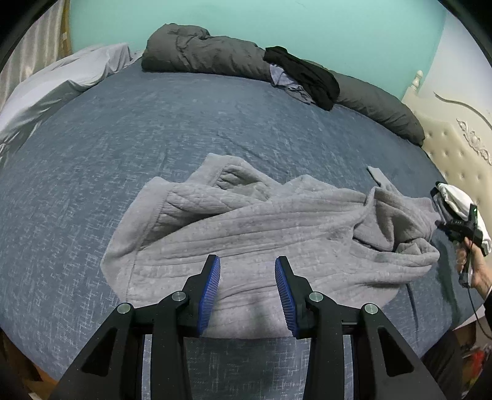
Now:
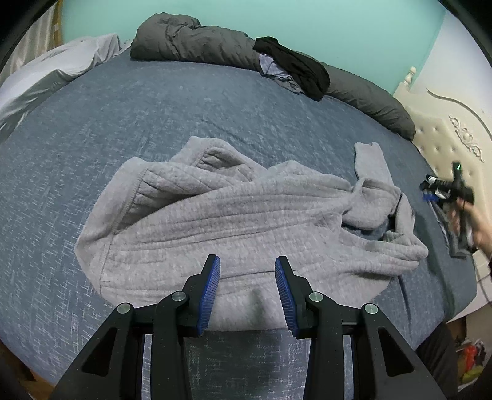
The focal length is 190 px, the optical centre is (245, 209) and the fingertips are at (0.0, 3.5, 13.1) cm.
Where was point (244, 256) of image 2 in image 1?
[262, 270]
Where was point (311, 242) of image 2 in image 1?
[324, 256]
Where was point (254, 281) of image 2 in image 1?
[271, 293]
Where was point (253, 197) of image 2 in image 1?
[271, 216]
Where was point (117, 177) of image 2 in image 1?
[141, 197]
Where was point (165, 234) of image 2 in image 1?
[189, 251]
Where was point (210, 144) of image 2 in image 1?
[228, 162]
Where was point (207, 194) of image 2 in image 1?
[228, 213]
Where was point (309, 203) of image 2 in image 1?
[323, 218]
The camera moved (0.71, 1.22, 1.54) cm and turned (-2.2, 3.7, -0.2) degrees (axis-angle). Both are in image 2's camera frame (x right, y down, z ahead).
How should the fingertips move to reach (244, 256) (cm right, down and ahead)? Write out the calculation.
In image 1: (262, 270)
Lens distortion: small
Corrected for the turn = (262, 270) rotated by (2.2, -3.7, 0.2) degrees = (249, 262)
Shift in y = 262 - 256 = 6 px, too small to triangulate
Depth by eye ≈ 19.2 cm
Right of the camera = (x - centre x) × depth / focal length = (244 - 245) × 19.2 / 190 = -0.1 cm
Down from the camera = (y - centre y) × depth / focal length = (256 - 209) × 19.2 / 190 = 4.7 cm
Offset = (right, down, depth) - fingertips = (-0.1, 4.7, 19.2) - (0.0, 3.5, 13.1) = (-0.1, 1.2, 6.1) cm
Between the fingers? no
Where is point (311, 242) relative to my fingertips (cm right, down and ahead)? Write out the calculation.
In image 1: (324, 256)
Lens distortion: small
Corrected for the turn = (324, 256) rotated by (2.2, -3.7, 0.2) degrees = (309, 248)
Shift in y = 248 - 242 = 6 px, too small to triangulate
Depth by eye ≈ 21.9 cm
Right of the camera ≈ 8.0 cm
Down from the camera ≈ 4.0 cm
Offset = (right, down, depth) - fingertips = (8.0, 4.0, 21.9) - (0.0, 3.5, 13.1) = (8.0, 0.5, 8.8) cm
Between the fingers? no
